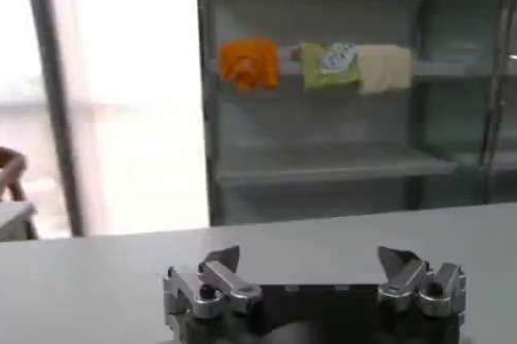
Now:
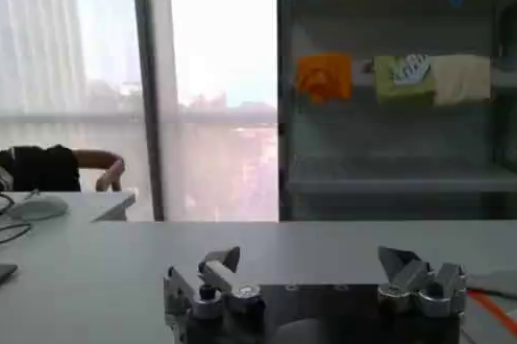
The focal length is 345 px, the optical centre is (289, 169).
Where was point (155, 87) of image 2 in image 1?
[58, 70]
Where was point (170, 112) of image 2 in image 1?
[79, 98]
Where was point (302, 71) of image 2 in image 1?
[228, 58]
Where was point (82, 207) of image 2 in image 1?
out of view
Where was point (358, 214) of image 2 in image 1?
[290, 201]
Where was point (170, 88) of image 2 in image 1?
[77, 71]
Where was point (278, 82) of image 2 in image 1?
[201, 70]
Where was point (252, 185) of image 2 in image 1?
[179, 176]
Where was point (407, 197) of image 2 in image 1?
[336, 182]
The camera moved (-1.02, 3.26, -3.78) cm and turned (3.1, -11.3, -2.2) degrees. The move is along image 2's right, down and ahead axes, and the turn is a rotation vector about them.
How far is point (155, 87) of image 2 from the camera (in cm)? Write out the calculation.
In image 1: (58, 70)
Lens distortion: small
Corrected for the turn = (58, 70) rotated by (-3.1, 11.3, 2.2) degrees = (151, 92)
Parallax in y = 92 − 87 = 5 px, too small to triangulate
Depth ≈ 176.3 cm
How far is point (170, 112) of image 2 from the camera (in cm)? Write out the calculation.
In image 1: (79, 98)
Lens distortion: small
Corrected for the turn = (79, 98) rotated by (-3.1, 11.3, 2.2) degrees = (167, 117)
Parallax in y = 117 − 112 = 5 px, too small to triangulate
Depth ≈ 178.1 cm
